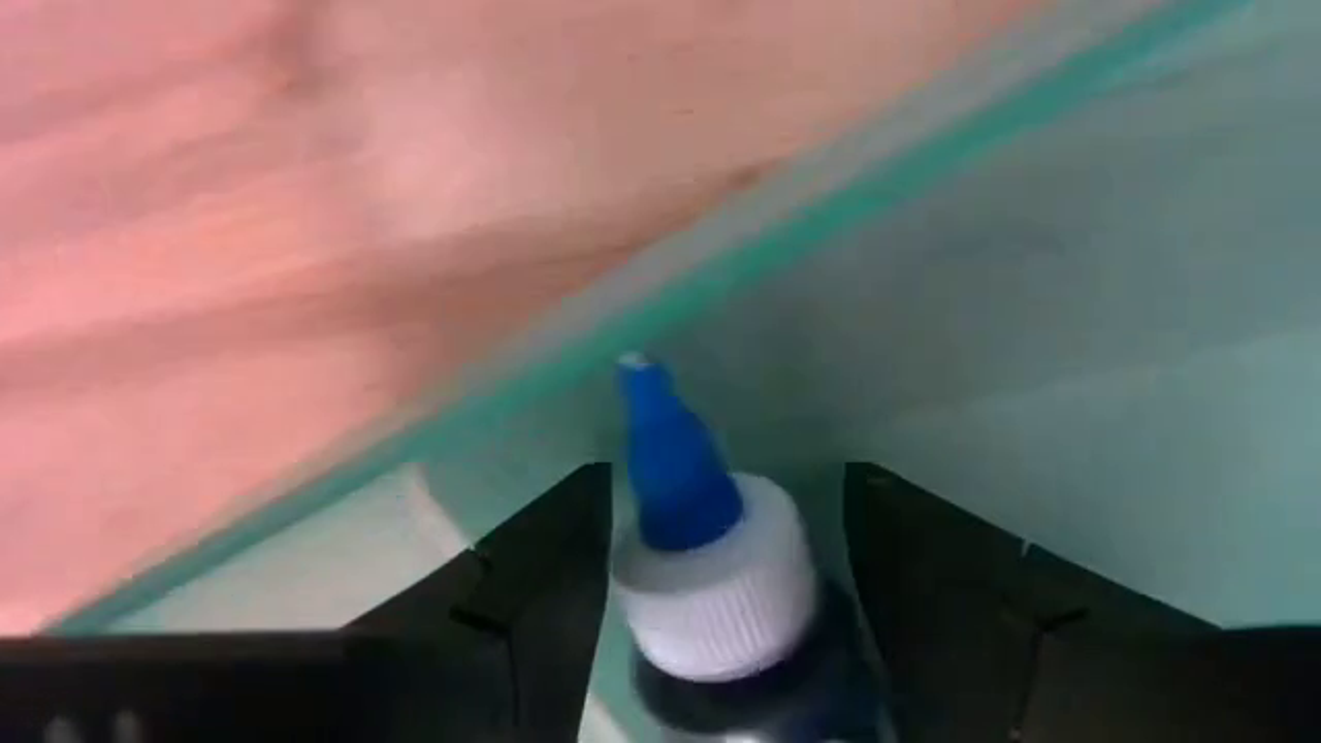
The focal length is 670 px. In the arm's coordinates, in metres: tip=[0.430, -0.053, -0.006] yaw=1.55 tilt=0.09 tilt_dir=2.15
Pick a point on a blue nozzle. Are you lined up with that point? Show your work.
Blue nozzle: at (659, 465)
Going straight down, the gripper lands at: (736, 488)
Error right in the picture ≈ -0.012 m
Error up in the picture ≈ 0.009 m
Picture right, in the arm's axes = (cos(yaw), sin(yaw)) = (cos(1.55), sin(1.55)) = (0.021, 1.000)
Picture up, in the arm's axes = (-sin(yaw), cos(yaw)) = (-1.000, 0.021)
Move = error right × picture right + error up × picture up = -0.012 × (0.021, 1.000) + 0.009 × (-1.000, 0.021) = (-0.009, -0.012) m
New position = tip + move = (0.430, -0.053) + (-0.009, -0.012) = (0.421, -0.065) m
Distance to move = √((-0.009)² + (-0.012)²) = 0.015 m
Lined up (within 0.02 m)? 0.015 < 0.02, so yes
